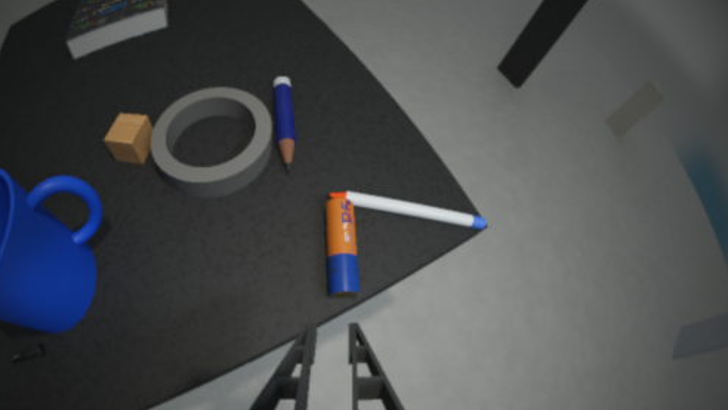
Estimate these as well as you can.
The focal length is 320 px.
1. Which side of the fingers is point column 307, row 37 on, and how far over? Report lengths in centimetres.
4.2 cm left.
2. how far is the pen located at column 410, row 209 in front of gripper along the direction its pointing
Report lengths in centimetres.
13.5 cm.
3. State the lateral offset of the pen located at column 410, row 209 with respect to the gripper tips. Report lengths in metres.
0.058 m right.
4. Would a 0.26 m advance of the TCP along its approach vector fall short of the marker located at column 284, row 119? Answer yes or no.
No.
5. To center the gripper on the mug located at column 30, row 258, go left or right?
Left.
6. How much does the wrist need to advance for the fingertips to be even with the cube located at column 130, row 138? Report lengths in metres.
0.117 m.
